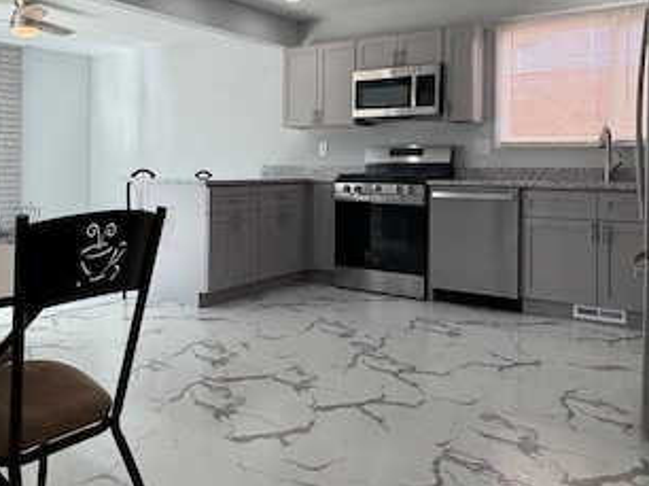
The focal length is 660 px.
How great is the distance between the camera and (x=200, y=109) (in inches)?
273

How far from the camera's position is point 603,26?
5.03 metres

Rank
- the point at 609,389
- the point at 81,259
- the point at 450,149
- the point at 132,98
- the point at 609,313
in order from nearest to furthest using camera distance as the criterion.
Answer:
the point at 81,259
the point at 609,389
the point at 609,313
the point at 450,149
the point at 132,98

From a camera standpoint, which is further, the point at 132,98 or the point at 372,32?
the point at 132,98

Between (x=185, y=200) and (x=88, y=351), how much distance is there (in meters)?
1.60

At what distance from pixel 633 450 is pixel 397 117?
3.30 meters

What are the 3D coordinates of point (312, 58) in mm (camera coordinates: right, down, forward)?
(-123, -1677, 5910)

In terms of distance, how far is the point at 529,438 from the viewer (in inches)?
109

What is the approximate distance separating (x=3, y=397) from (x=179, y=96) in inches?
235

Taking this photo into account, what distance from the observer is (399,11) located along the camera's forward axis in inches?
227

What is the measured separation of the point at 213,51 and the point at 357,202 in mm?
2467

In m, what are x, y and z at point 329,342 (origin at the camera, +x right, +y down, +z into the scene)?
(0.00, 0.56, 3.98)

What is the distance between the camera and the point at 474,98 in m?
5.29

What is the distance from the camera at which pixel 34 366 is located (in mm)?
1703

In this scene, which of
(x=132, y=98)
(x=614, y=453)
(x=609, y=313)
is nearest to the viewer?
(x=614, y=453)

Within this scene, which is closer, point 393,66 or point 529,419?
point 529,419

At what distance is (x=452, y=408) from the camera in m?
3.03

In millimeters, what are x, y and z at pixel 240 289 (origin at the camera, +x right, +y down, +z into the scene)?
(-681, 352, 5227)

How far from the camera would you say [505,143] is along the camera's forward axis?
5432mm

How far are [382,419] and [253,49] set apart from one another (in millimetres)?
4588

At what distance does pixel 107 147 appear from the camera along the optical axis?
781 centimetres

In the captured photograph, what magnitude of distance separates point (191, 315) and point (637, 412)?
261 cm

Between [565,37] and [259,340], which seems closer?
[259,340]
